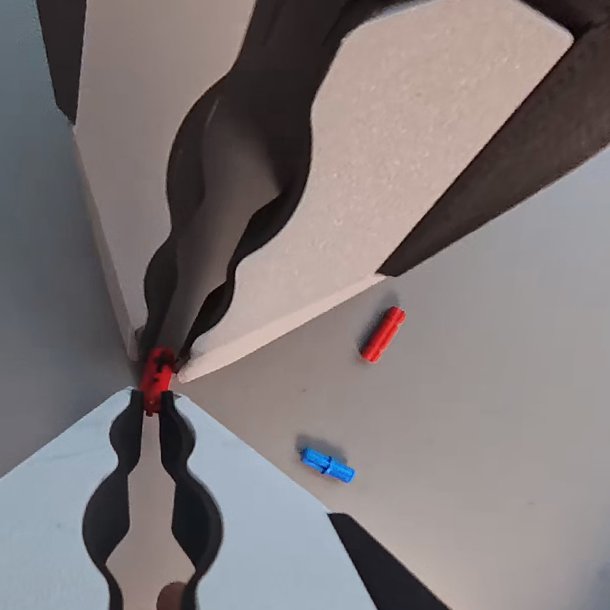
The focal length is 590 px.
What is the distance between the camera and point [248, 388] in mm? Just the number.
165
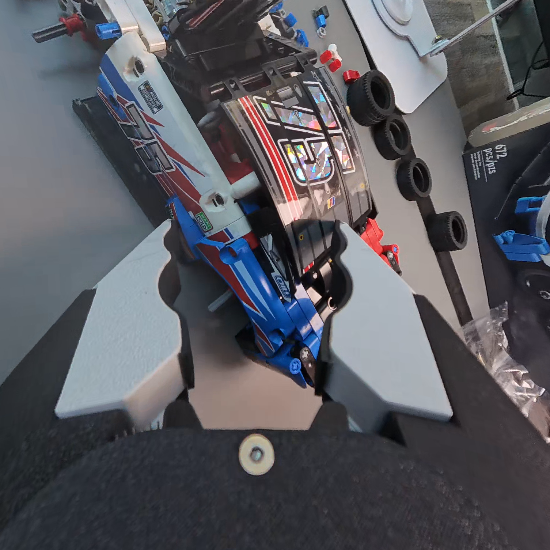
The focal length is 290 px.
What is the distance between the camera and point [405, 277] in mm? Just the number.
298
